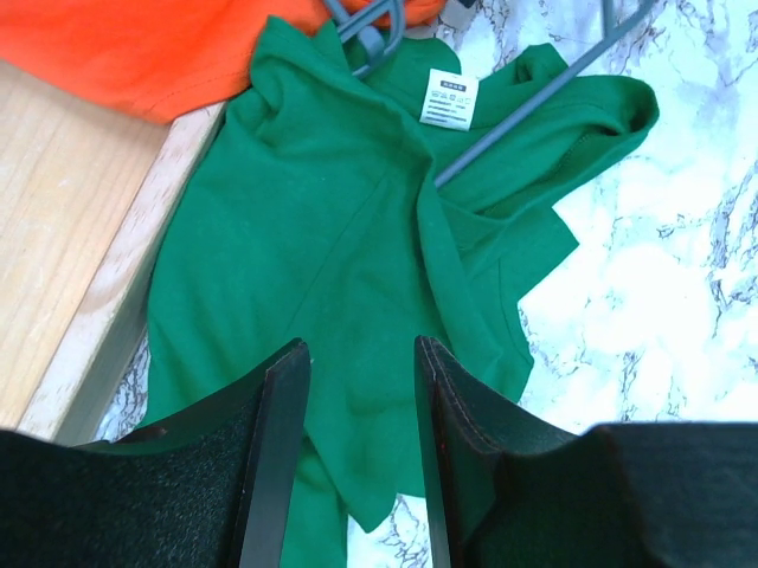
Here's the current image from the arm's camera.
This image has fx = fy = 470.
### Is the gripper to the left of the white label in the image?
Yep

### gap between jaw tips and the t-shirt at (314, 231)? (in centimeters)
12 cm

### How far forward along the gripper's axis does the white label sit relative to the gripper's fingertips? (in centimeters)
18 cm

